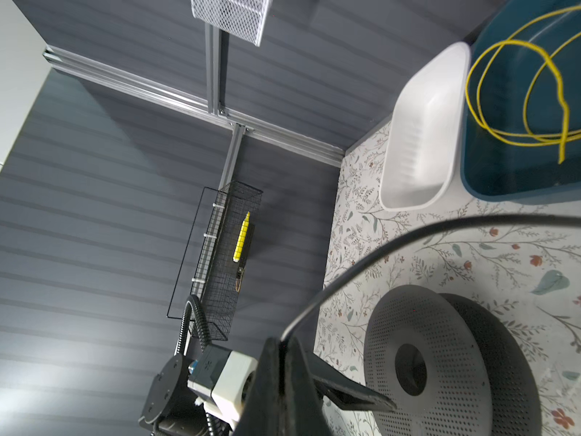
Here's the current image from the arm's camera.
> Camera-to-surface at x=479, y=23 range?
It's about 421 mm away.
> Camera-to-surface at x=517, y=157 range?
It's about 315 mm away.
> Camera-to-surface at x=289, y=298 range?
It's about 794 mm away.
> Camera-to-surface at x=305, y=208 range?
It's about 853 mm away.
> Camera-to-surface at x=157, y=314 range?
It's about 678 mm away.
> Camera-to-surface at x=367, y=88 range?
It's about 603 mm away.
